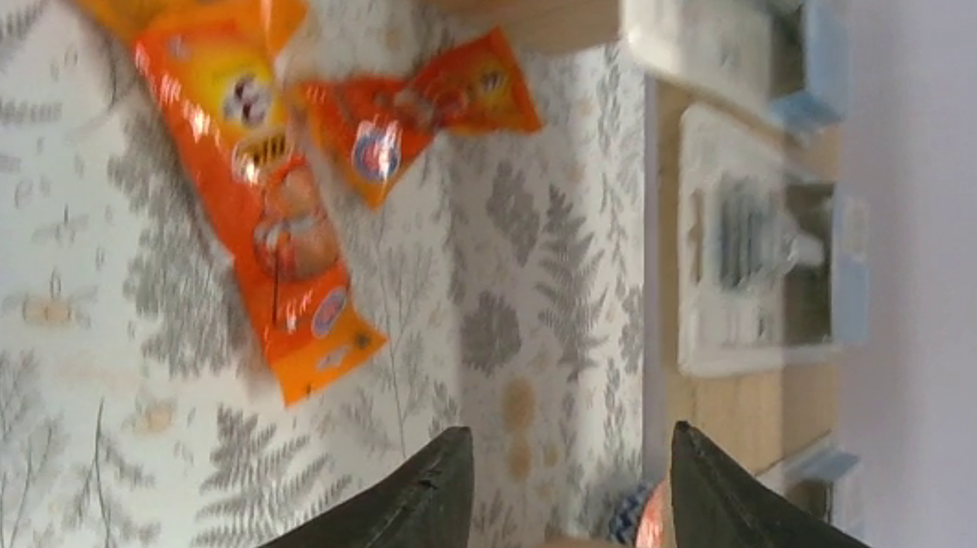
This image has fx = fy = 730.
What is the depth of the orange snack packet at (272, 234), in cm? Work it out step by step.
Actual size ≈ 17.5 cm
Edges: (187, 11), (329, 382)
Size in pixels = sqrt((329 - 187)^2 + (382 - 11)^2) = 397 px
Depth = focal length * actual size / size in pixels = 730 * 17.5 / 397 = 32.2 cm
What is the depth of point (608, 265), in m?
0.622
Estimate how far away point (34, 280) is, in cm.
28.3
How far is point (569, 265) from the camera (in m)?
0.576
